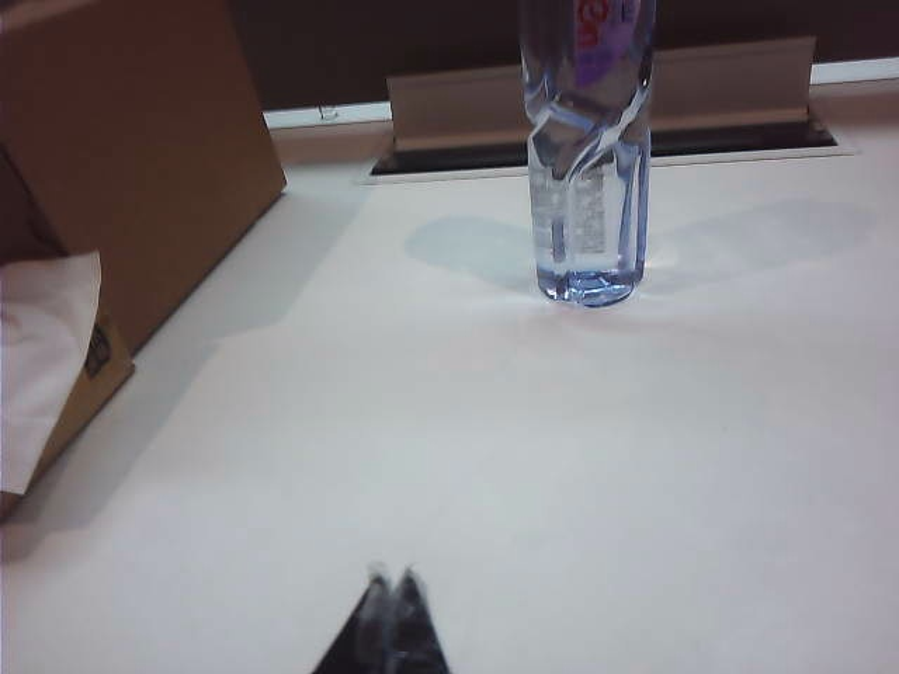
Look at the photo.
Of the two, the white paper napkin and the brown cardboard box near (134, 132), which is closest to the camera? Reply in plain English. The white paper napkin is in front.
